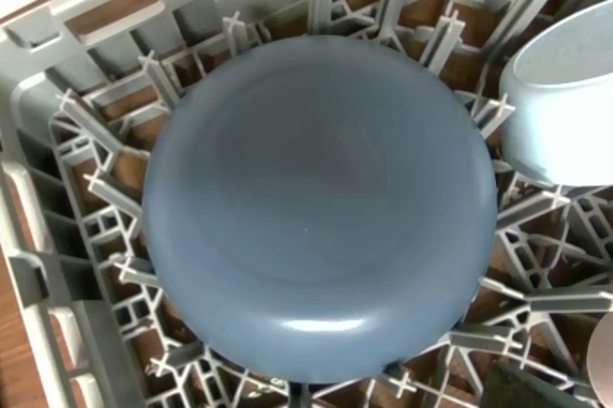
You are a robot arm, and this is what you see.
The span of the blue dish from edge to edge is 17.6 cm.
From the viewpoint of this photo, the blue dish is 22.5 cm away.
